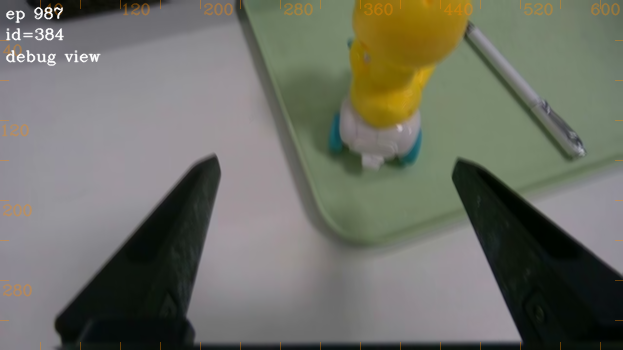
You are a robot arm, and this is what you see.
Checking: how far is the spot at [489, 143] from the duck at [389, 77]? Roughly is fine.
10 cm

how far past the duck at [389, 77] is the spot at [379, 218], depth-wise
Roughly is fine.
3 cm

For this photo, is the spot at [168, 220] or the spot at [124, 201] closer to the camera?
The spot at [168, 220]

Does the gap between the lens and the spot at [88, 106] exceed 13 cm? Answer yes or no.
Yes

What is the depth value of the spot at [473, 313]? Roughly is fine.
17 cm

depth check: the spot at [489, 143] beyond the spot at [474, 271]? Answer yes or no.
Yes

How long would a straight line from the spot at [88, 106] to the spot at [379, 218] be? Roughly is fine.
22 cm

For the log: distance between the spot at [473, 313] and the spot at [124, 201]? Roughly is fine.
22 cm

